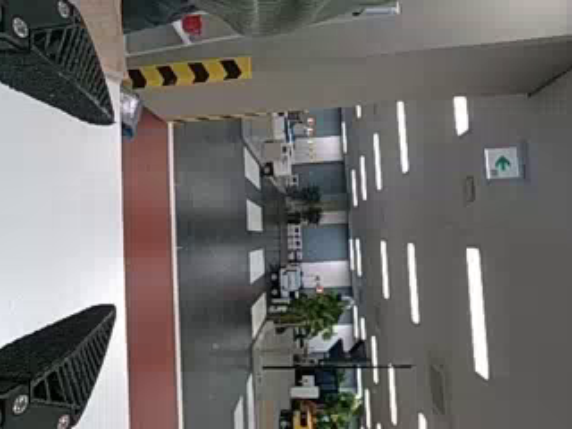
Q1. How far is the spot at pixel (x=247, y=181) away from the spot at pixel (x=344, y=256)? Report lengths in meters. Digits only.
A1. 3.42

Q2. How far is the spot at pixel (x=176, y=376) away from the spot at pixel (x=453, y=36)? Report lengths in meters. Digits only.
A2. 2.93

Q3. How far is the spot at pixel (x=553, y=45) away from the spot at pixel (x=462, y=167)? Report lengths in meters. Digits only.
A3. 2.11

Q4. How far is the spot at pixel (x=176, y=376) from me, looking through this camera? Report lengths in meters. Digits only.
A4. 2.97

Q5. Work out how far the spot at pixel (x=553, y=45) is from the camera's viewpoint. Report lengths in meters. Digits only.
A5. 2.12

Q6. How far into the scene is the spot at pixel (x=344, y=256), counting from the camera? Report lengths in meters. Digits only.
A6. 9.23

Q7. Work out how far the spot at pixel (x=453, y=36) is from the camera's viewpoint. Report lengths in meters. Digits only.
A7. 2.08

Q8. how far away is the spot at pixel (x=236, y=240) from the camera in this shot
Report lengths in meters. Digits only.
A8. 5.67

